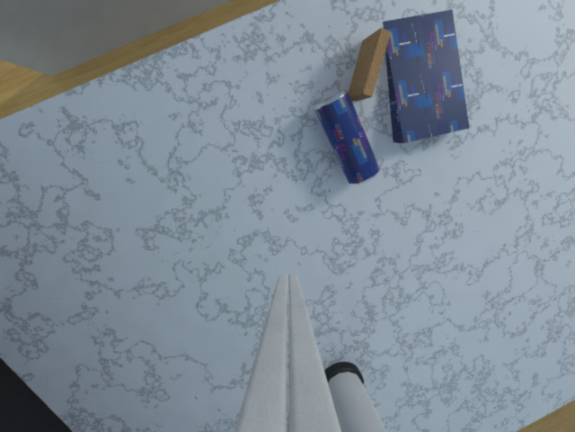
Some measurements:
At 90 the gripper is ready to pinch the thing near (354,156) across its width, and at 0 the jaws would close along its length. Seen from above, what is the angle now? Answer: 62°
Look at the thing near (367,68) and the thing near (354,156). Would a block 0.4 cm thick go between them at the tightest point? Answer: Yes
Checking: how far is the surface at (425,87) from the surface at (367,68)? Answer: 12.0 cm
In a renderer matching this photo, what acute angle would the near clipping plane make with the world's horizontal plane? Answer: 19°
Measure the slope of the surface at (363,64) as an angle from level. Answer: 90°
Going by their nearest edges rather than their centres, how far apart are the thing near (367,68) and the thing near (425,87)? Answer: 2.2 cm
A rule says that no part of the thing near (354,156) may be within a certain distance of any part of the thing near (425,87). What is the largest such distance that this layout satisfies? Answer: 5.0 cm
